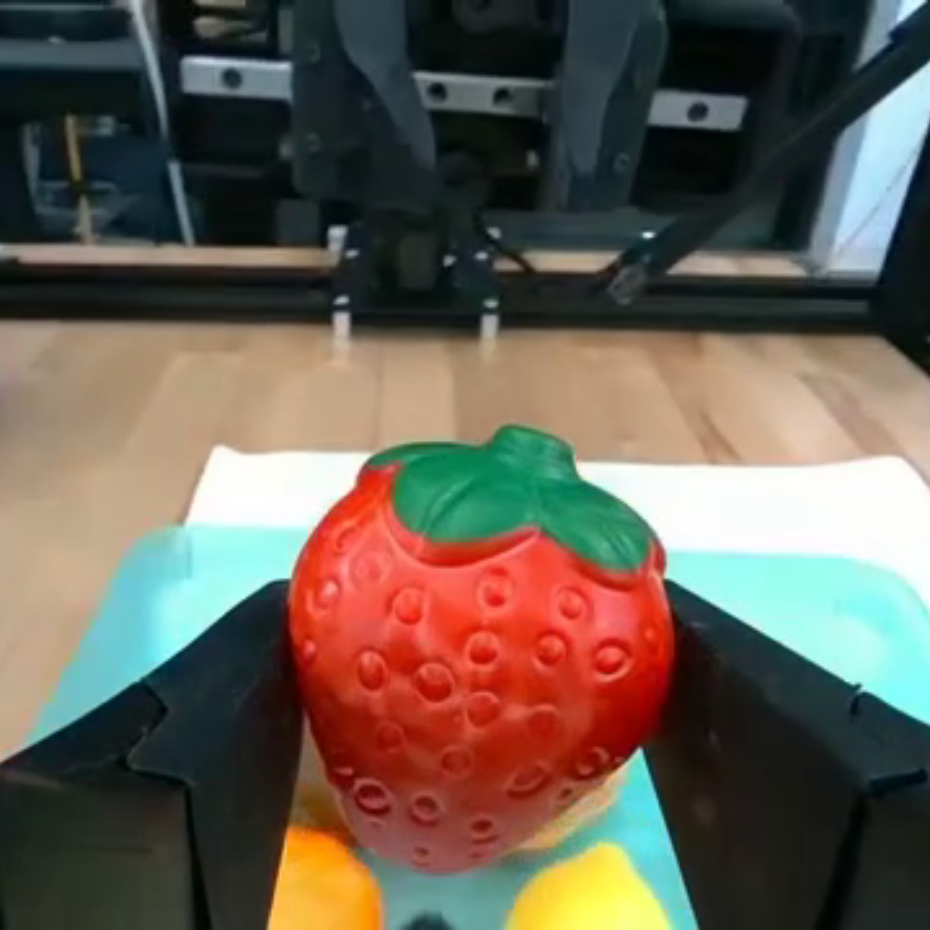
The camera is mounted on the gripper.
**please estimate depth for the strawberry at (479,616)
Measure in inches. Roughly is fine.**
around 3 in

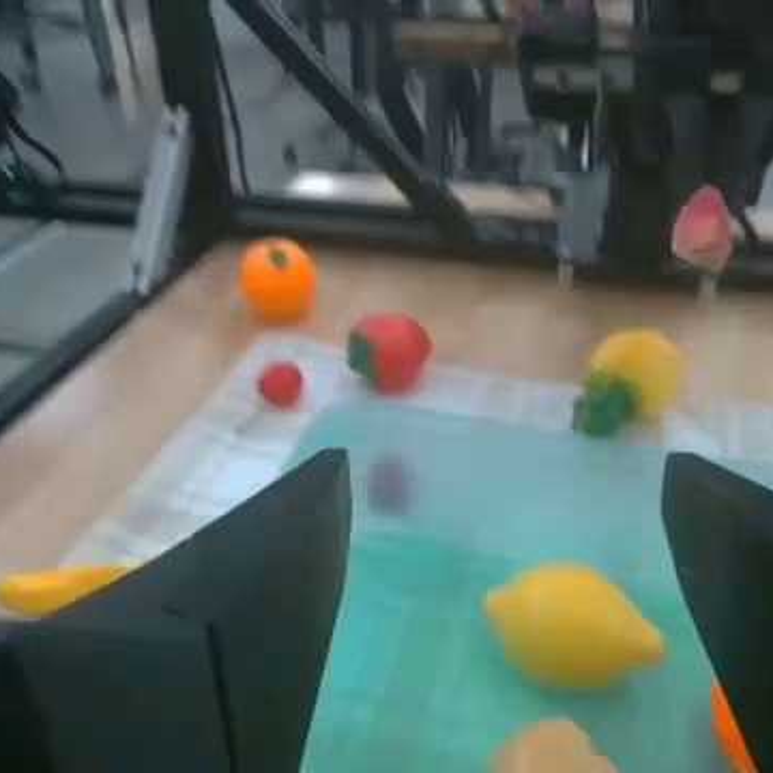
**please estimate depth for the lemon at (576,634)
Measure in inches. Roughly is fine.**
around 9 in

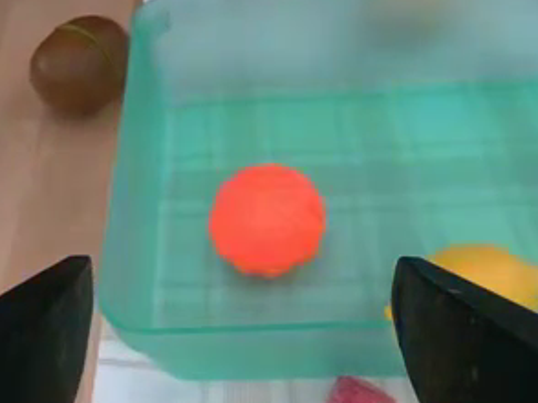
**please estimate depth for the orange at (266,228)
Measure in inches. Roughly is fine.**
around 10 in

